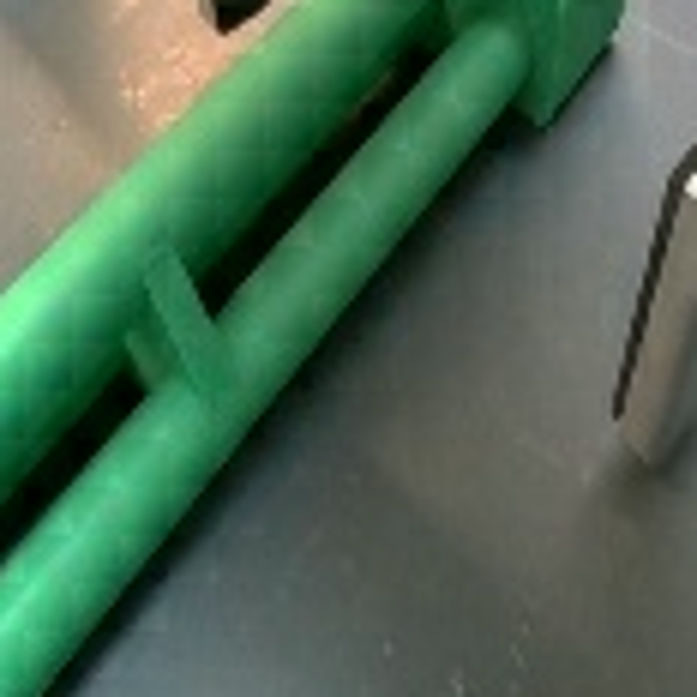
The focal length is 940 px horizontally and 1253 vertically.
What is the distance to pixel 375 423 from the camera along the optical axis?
136 mm

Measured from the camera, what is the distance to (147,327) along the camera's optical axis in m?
0.120

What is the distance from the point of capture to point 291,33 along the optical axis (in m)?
0.131

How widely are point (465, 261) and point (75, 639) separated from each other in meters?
0.073

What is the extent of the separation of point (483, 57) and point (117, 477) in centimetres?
7.7

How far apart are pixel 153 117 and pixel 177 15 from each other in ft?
0.074

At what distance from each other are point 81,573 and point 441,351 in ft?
0.188

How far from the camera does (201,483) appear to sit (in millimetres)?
125

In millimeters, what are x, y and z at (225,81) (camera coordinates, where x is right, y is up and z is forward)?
(-17, 27, 128)

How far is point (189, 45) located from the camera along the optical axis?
17.8 cm

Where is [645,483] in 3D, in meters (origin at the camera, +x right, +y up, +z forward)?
(0.042, -0.014, 0.130)

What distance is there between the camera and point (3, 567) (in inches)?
4.53

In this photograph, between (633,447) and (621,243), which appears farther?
(621,243)

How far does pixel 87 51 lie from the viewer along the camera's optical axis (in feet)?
0.583

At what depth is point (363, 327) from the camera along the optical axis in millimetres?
145

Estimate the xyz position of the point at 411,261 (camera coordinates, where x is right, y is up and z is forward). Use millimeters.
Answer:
(10, 11, 151)

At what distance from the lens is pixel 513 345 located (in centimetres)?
14.2

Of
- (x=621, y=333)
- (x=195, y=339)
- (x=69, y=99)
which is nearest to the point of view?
(x=195, y=339)

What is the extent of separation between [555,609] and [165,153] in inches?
2.65

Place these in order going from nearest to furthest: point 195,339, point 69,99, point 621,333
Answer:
point 195,339 < point 621,333 < point 69,99

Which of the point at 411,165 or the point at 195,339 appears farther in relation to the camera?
the point at 411,165

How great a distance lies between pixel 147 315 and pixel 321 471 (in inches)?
1.18

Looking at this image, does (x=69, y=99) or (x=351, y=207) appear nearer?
(x=351, y=207)
